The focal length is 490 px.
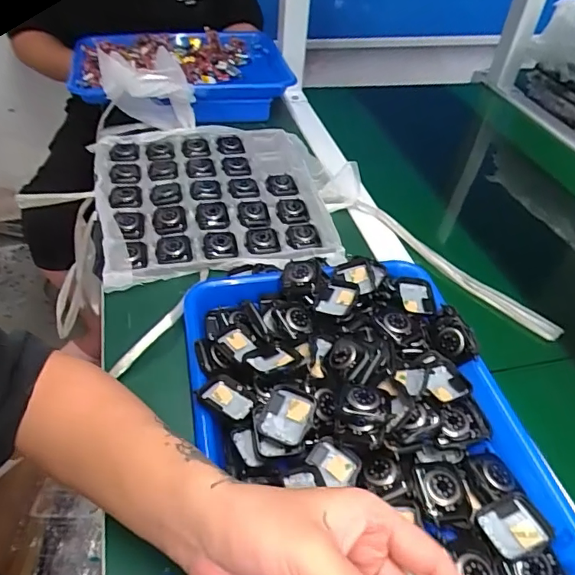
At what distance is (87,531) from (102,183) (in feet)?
2.183

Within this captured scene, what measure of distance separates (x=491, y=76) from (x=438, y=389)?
825 mm

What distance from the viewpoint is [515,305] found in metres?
0.511

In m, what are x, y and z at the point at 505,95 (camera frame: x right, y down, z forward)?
(0.413, -0.362, 0.924)

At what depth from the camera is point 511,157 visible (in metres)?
1.036

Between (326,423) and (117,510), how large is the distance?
0.531 feet

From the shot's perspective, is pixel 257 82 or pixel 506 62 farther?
pixel 506 62

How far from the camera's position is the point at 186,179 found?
2.107 feet

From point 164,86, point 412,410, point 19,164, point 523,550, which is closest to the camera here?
point 523,550

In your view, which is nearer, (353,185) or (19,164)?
(353,185)

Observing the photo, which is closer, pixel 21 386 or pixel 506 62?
pixel 21 386

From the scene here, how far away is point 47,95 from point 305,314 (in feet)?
3.813

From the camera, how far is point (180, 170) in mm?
671

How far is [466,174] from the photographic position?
41.45 inches

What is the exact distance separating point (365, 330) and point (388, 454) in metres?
0.128

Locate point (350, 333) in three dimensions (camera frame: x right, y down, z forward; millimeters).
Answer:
(57, 42, 439)

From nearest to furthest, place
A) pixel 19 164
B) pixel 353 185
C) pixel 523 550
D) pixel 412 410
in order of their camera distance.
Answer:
1. pixel 523 550
2. pixel 412 410
3. pixel 353 185
4. pixel 19 164

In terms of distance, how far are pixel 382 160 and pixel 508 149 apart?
267 mm

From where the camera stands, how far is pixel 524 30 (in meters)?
0.846

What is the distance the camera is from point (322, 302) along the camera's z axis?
0.464m

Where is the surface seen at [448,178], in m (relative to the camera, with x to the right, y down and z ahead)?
(0.347, -0.235, 1.053)

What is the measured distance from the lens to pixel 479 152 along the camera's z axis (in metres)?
1.039

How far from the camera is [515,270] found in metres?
1.702
